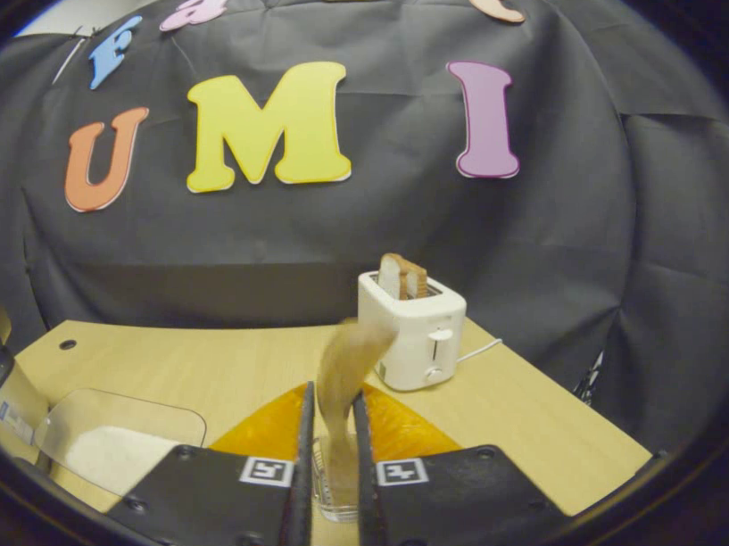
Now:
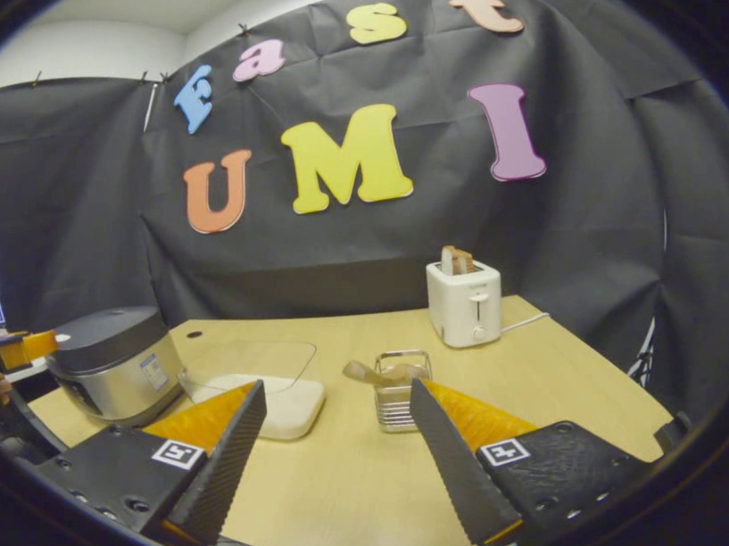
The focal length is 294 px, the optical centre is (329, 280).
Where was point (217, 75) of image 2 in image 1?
[144, 25]
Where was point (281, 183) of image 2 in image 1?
[178, 151]
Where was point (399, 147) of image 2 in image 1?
[341, 116]
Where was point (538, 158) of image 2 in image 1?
[512, 156]
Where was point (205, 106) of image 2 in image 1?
[117, 58]
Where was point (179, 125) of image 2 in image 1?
[84, 80]
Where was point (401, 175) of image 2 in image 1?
[338, 152]
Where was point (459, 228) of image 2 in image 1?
[404, 230]
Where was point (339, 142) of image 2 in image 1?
[261, 102]
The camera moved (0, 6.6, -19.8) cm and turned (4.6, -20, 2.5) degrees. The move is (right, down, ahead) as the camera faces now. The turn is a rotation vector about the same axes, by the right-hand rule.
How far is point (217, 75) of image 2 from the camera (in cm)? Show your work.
In image 1: (144, 25)
Lens distortion: too large to triangulate
Depth ≈ 90.5 cm
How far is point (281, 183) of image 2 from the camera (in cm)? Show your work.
In image 1: (178, 151)
Lens distortion: too large to triangulate
Depth ≈ 86.0 cm
